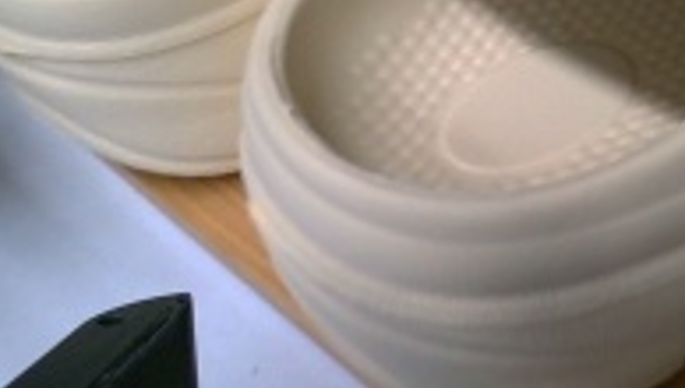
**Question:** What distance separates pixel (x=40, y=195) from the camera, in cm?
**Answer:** 19.6 cm

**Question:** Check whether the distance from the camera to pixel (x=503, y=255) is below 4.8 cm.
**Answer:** no

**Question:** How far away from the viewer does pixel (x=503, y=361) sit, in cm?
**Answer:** 11.2 cm

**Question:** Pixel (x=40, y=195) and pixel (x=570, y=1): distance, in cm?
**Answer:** 13.2 cm

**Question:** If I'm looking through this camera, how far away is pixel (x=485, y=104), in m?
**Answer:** 0.157 m

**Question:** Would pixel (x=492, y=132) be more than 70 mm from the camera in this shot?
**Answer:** yes

